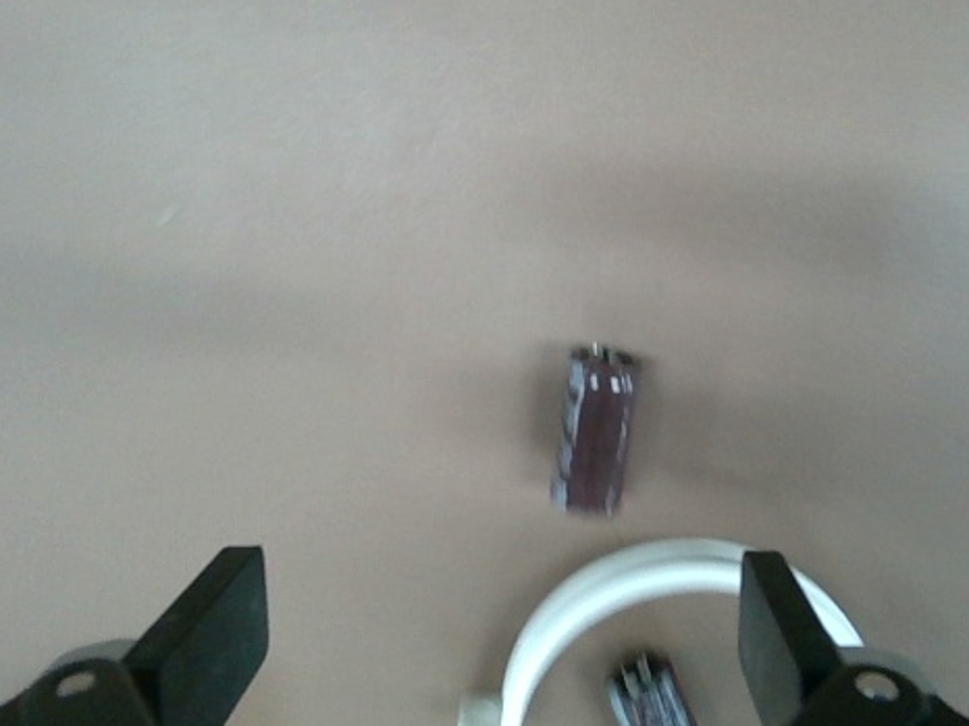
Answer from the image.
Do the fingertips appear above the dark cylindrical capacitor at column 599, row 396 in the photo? No.
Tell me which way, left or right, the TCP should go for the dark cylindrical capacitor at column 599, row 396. Right, no doubt.
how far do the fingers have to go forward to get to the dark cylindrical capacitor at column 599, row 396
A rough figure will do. Looks like 6 inches.
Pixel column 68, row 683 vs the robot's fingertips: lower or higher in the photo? In the photo, pixel column 68, row 683 appears lower than the robot's fingertips.
